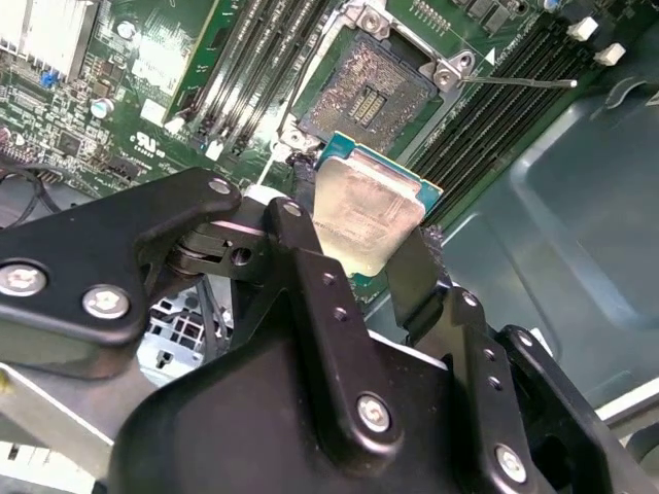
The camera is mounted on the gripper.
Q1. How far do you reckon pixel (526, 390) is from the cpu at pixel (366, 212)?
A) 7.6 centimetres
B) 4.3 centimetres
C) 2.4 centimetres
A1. A

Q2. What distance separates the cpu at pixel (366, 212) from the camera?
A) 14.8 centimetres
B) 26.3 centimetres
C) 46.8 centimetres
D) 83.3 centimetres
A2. A

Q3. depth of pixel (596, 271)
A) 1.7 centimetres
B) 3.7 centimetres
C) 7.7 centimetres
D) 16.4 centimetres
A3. D

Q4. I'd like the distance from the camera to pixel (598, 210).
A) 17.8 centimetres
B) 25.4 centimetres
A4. A

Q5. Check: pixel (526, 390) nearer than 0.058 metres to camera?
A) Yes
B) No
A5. B

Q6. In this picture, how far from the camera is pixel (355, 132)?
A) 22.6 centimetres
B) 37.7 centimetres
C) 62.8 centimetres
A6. A

